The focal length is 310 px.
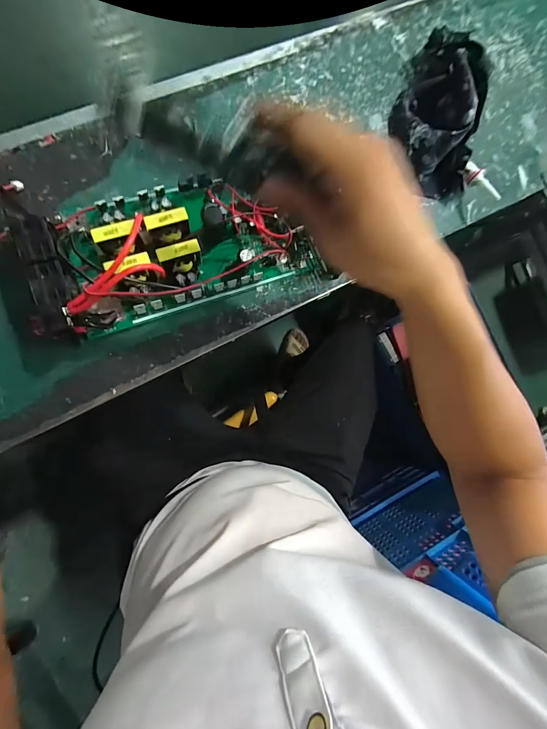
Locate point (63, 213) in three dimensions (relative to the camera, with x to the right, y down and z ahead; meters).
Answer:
(-0.208, -0.150, 0.306)

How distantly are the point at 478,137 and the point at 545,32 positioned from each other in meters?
0.192

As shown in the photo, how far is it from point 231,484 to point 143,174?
373mm

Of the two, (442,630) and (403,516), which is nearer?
(442,630)

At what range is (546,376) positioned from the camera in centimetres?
116.5

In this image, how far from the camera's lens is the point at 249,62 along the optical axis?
359mm

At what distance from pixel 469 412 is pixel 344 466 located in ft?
1.022

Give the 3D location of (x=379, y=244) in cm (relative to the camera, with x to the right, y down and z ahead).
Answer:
(6.3, -7.1, 18.2)

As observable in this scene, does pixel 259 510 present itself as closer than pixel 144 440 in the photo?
Yes

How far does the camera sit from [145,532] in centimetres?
42.1

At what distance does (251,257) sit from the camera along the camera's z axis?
12.53 inches

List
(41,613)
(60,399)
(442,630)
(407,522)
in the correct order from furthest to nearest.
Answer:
(41,613) → (407,522) → (60,399) → (442,630)

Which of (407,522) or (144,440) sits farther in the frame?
(407,522)

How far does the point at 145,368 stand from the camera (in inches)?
13.05

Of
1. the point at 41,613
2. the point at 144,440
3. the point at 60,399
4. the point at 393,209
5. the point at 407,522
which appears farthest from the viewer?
the point at 41,613

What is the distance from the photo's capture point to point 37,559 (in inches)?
37.60

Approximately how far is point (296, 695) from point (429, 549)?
57.4cm

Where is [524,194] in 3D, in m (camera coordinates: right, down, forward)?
(0.333, -0.226, 0.409)

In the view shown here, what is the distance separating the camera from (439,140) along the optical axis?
0.340 metres

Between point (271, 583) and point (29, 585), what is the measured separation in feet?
3.723

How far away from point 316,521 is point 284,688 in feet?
0.536

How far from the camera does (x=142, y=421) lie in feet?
1.740

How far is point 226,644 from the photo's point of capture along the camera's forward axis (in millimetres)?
211
